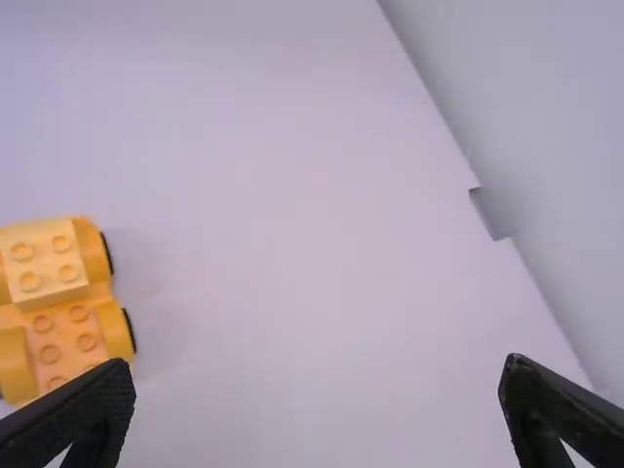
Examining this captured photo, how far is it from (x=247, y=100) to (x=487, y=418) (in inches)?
13.43

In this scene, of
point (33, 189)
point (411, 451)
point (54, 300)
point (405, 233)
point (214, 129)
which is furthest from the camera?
point (405, 233)

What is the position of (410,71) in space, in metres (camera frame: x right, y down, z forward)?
(0.124, -0.211, 0.481)

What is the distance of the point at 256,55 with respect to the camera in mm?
367

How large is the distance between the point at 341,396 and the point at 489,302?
194mm

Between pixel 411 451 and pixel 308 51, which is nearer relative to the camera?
pixel 411 451

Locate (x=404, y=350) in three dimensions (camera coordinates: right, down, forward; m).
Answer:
(0.073, 0.090, 0.307)

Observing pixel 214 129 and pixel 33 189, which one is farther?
pixel 214 129

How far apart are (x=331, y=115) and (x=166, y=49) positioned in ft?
0.523

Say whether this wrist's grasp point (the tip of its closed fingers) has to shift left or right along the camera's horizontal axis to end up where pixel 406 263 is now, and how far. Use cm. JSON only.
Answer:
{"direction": "right", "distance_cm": 8.3}

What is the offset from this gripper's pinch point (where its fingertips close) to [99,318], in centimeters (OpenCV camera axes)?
(-11.2, 0.7, 10.3)

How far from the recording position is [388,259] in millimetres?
338

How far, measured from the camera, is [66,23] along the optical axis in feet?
0.947

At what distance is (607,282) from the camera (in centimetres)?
38.5

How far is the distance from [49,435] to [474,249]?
395 mm

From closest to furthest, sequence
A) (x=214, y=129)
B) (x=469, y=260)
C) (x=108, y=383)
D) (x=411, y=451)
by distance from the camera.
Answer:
1. (x=108, y=383)
2. (x=411, y=451)
3. (x=214, y=129)
4. (x=469, y=260)

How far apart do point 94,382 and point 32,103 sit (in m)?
0.254

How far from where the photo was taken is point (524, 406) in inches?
3.31

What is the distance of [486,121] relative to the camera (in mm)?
455

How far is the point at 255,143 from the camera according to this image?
323 mm

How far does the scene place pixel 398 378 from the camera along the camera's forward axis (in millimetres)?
294

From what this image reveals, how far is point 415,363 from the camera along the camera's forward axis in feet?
1.008

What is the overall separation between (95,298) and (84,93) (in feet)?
0.522

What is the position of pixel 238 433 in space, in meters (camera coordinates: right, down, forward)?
(-0.045, 0.117, 0.229)

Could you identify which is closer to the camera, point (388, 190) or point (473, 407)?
point (473, 407)

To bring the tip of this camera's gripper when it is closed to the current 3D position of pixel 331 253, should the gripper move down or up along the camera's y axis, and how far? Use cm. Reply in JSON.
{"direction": "up", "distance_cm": 2.3}

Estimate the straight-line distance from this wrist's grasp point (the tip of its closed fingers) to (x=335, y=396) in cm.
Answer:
18.7
